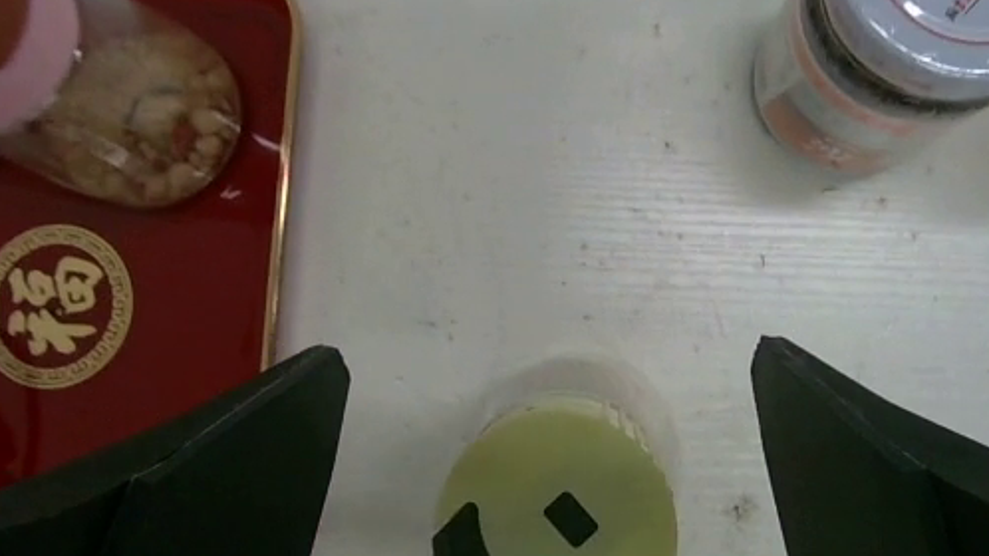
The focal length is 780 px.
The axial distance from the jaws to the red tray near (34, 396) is five centimetres.
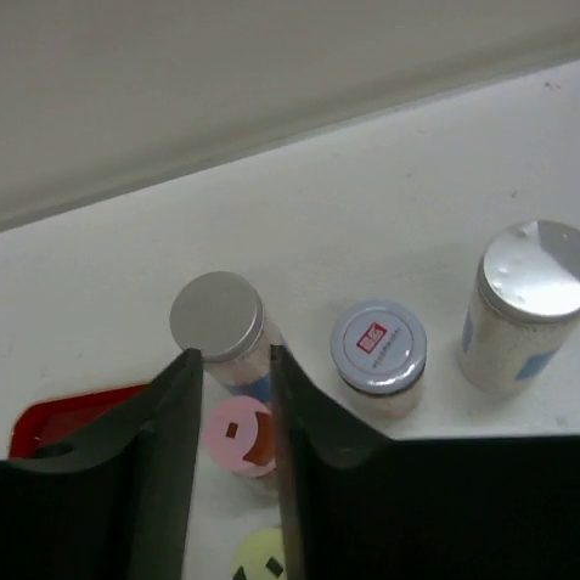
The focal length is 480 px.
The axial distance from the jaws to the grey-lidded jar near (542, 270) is nine centimetres.
